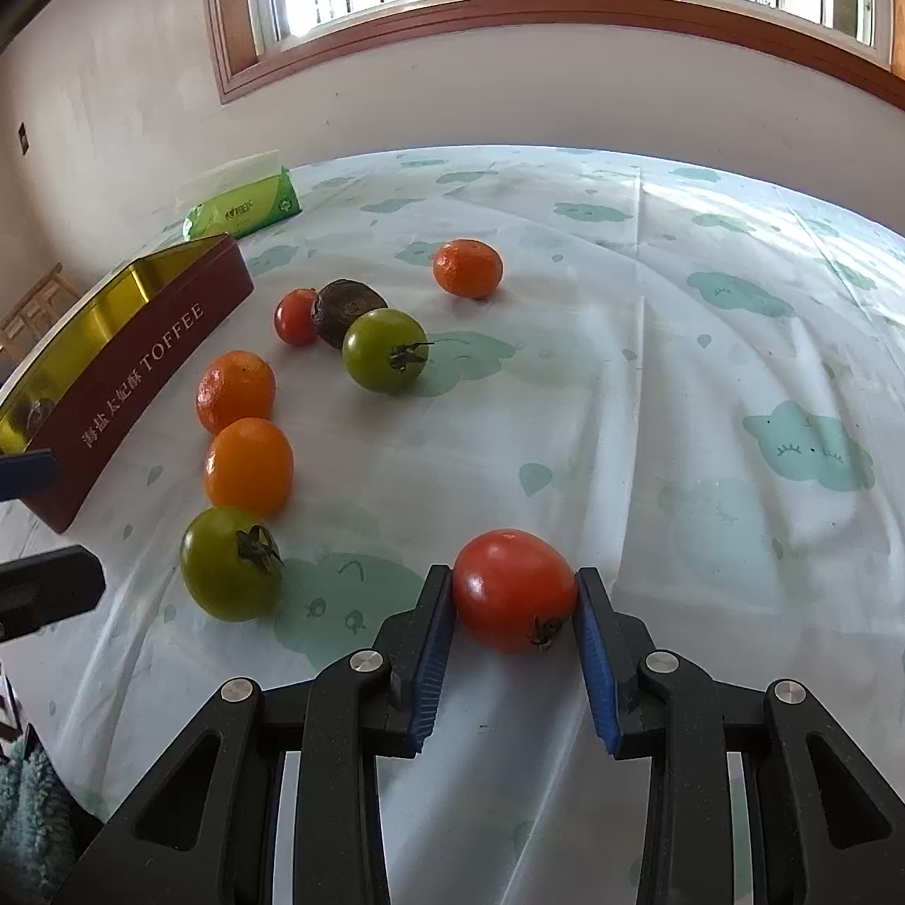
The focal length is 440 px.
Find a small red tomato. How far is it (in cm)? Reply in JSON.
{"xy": [511, 585], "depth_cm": 10.3}
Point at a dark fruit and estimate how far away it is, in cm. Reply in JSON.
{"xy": [346, 299], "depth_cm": 19.6}
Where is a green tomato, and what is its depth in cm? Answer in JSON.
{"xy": [231, 559], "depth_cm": 10.6}
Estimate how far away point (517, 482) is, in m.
0.155
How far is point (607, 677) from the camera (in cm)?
7.8
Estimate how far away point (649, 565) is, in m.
0.132
